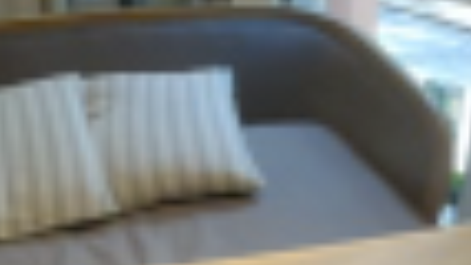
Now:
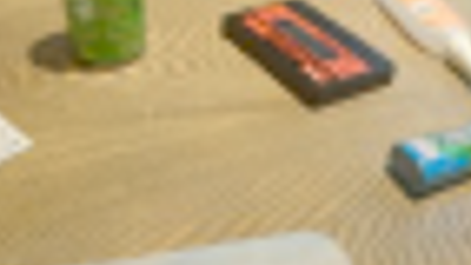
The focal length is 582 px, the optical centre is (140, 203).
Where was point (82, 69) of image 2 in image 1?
out of view
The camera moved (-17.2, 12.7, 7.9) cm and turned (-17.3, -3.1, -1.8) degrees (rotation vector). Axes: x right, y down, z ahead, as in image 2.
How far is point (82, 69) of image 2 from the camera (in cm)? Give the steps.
Match in image 1: out of view, so can't triangulate
Depth ≈ 41.9 cm
